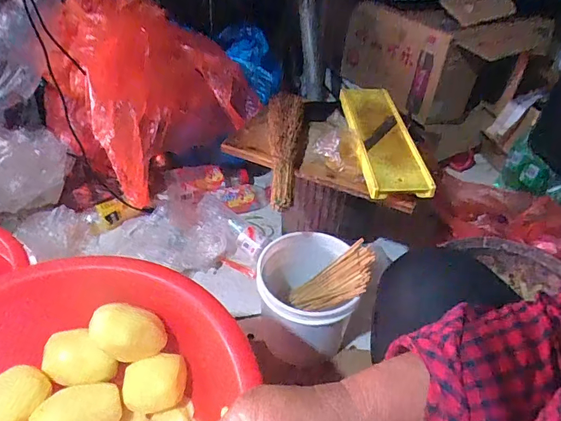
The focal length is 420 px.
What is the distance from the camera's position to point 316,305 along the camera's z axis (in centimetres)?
72.3

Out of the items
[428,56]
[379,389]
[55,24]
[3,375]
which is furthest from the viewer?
[428,56]

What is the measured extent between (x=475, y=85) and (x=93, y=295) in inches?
43.87

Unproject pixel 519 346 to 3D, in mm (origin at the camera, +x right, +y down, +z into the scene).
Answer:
(170, 97, 297)

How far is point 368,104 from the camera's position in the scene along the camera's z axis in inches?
31.02

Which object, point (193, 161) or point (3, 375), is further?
point (193, 161)

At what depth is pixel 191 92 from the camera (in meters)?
0.86

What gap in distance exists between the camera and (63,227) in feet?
2.97

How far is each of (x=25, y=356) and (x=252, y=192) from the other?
25.54 inches

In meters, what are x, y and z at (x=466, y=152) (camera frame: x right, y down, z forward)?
(0.530, -0.164, 1.185)

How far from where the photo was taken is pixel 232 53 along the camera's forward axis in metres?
1.05

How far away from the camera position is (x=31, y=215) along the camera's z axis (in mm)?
902

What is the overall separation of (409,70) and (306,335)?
0.81 m

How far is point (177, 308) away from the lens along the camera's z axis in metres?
0.47

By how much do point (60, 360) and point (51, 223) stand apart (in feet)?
1.70

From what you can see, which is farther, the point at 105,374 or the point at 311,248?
the point at 311,248

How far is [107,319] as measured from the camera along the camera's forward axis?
438mm

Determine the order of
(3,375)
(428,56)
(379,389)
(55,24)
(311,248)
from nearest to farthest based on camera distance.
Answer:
(379,389)
(3,375)
(311,248)
(55,24)
(428,56)

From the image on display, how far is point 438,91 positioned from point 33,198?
3.290 feet

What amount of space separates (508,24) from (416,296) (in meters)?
0.72

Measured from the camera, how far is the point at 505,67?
1147mm

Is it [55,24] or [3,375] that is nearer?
[3,375]

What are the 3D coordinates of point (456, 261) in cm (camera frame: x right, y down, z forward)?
(35.9, 10.3, 84.7)
